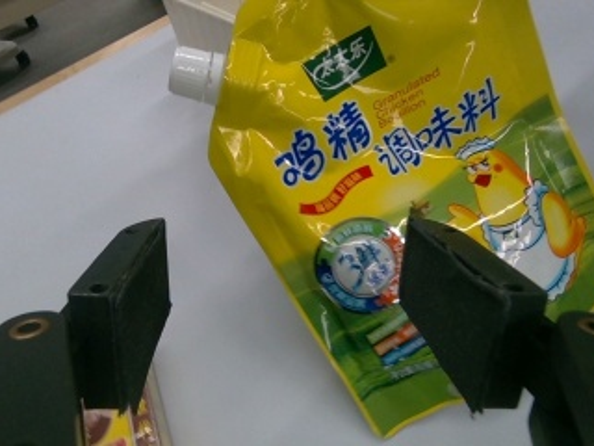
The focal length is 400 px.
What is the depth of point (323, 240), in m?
0.174
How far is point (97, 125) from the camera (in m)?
0.362
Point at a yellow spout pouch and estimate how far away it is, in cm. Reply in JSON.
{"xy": [388, 118], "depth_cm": 17.8}
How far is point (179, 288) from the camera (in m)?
0.249
